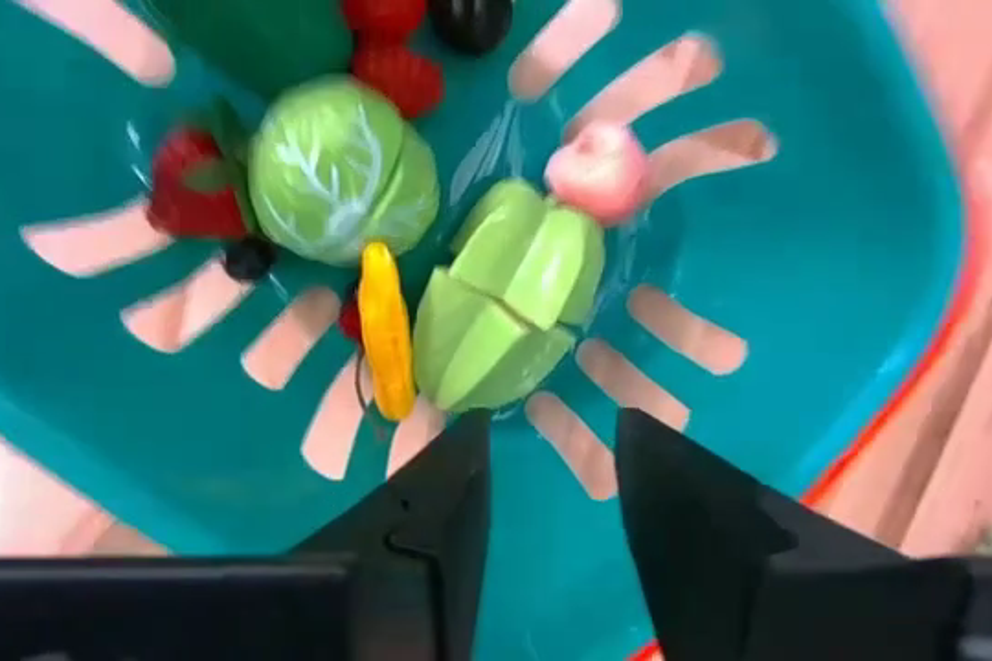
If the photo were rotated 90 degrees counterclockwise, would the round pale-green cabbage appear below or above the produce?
below

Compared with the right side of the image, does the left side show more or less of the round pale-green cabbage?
more

